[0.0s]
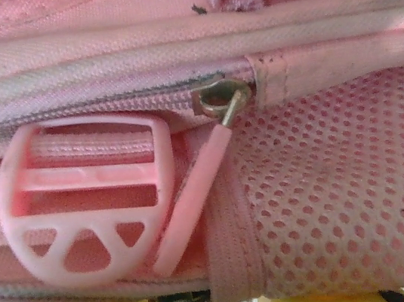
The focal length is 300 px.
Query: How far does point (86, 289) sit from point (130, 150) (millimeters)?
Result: It comes to 29 millimetres.
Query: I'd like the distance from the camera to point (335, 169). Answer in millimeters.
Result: Its depth is about 71 millimetres.
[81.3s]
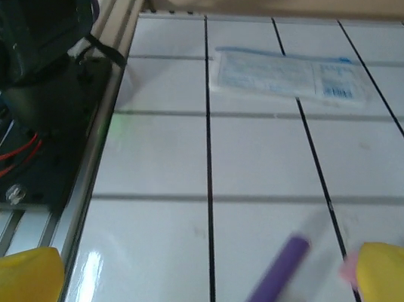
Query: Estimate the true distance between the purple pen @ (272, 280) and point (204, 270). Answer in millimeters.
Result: Around 48 millimetres, point to point.
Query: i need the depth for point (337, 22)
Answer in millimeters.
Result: I'd say 445 millimetres.
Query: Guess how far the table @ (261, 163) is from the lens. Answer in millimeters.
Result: 272 millimetres.
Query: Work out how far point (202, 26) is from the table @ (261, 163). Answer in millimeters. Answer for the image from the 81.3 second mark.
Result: About 247 millimetres, straight-line.
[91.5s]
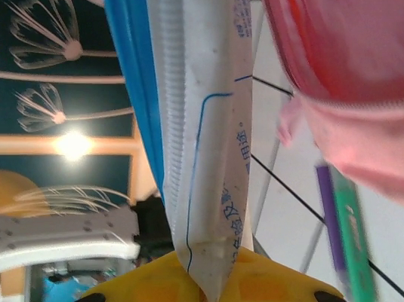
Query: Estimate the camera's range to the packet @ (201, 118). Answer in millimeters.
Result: It's roughly 65 millimetres from the lens.
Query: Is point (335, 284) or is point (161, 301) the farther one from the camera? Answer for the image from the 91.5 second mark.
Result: Looks like point (335, 284).
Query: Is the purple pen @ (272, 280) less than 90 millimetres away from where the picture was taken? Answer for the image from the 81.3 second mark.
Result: no
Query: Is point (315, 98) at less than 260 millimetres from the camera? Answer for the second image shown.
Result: no
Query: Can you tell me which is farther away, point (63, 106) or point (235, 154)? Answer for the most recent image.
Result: Looks like point (63, 106).
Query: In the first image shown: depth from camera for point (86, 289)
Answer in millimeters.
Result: The camera is 57 millimetres from point (86, 289).
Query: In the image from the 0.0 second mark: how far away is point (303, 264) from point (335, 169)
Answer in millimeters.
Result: Best guess: 25 millimetres.
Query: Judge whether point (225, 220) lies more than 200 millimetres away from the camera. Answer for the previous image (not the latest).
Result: yes
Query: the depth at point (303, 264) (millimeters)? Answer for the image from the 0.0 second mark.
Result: Around 59 millimetres.
